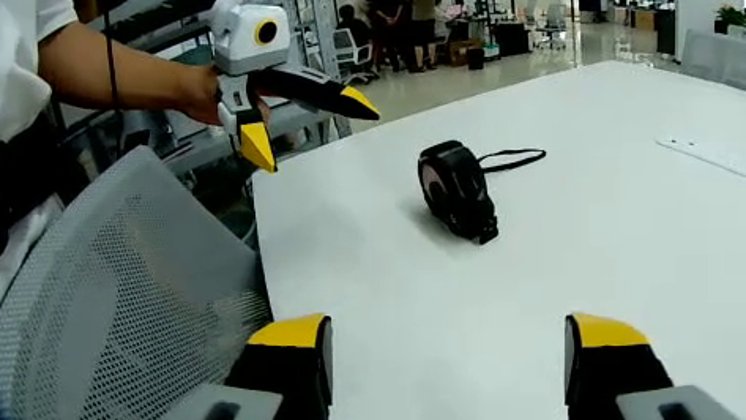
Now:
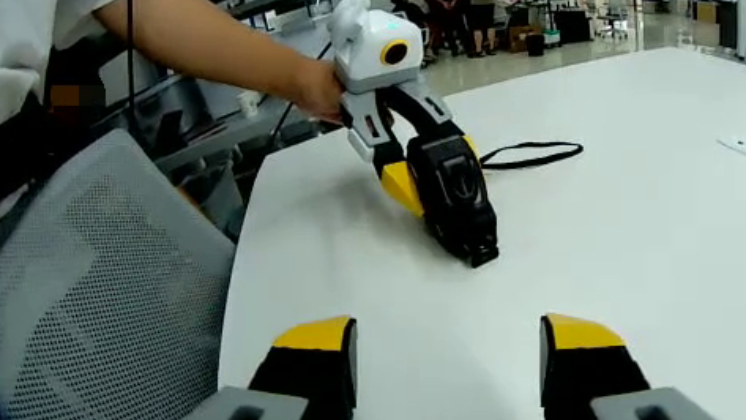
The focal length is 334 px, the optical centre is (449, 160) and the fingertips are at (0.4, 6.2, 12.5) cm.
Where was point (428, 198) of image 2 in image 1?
[444, 194]
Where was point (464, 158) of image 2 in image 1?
[471, 162]
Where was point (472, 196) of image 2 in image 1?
[478, 191]
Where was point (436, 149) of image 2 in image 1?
[450, 155]
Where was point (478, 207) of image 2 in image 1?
[481, 201]
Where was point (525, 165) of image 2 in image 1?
[502, 169]
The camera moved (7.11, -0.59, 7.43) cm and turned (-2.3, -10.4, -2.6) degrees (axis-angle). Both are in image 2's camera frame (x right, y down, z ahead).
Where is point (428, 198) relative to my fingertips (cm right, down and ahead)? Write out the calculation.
Match in image 1: (444, 194)
Lens distortion: small
Without the rotation = (444, 194) rotated by (2.3, 10.4, 2.6) degrees = (504, 182)
Shift in x = 504 − 428 = 76 px
Pixels from centre = 504 − 449 = 55 px
Depth = (focal length × move right − pixels from centre × move ahead) / shift = (334 × 7.11 − 55 × 7.43) / 76 = (2374.74 − 408.65) / 76 = 1966.09 / 76 = 25.9 cm
Right of the camera = (x − centre x) × depth / focal length = (428 − 449) × 25.9 / 334 = -1.6 cm
Down from the camera = (y − centre y) × depth / focal length = (198 − 160) × 25.9 / 334 = 2.9 cm
Offset = (right, down, depth) − fingertips = (-1.6, 2.9, 25.9) − (0.4, 6.2, 12.5) = (-2.0, -3.3, 13.4) cm
If I closed now, would that point be between the fingertips? no
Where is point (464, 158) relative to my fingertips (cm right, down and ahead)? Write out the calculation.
Match in image 1: (471, 162)
Lens distortion: small
Without the rotation = (471, 162) rotated by (2.3, 10.4, 2.6) degrees = (534, 151)
Shift in x = 534 − 464 = 70 px
Pixels from centre = 534 − 449 = 85 px
Depth = (focal length × move right − pixels from centre × move ahead) / shift = (334 × 7.11 − 85 × 7.43) / 70 = (2374.74 − 631.55) / 70 = 1743.19 / 70 = 24.9 cm
Right of the camera = (x − centre x) × depth / focal length = (464 − 449) × 24.9 / 334 = 1.1 cm
Down from the camera = (y − centre y) × depth / focal length = (158 − 160) × 24.9 / 334 = -0.1 cm
Offset = (right, down, depth) − fingertips = (1.1, -0.1, 24.9) − (0.4, 6.2, 12.5) = (0.7, -6.3, 12.4) cm
If I closed now, would that point be between the fingertips? no
